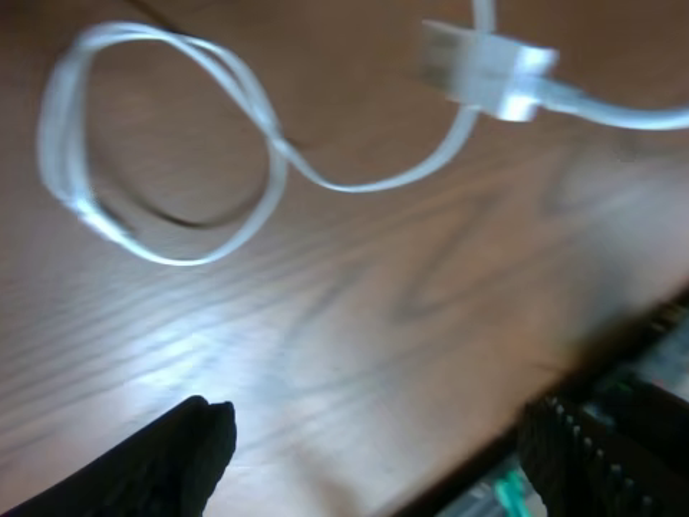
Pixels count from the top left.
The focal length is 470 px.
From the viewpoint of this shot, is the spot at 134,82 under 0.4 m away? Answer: yes
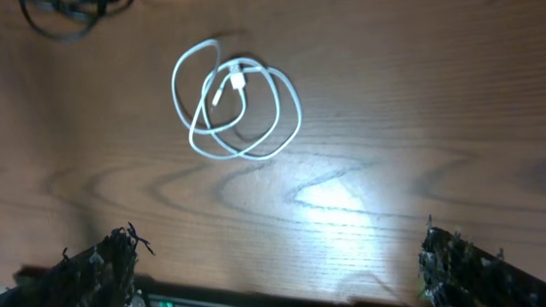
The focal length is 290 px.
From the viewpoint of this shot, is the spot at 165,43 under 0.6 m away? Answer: yes
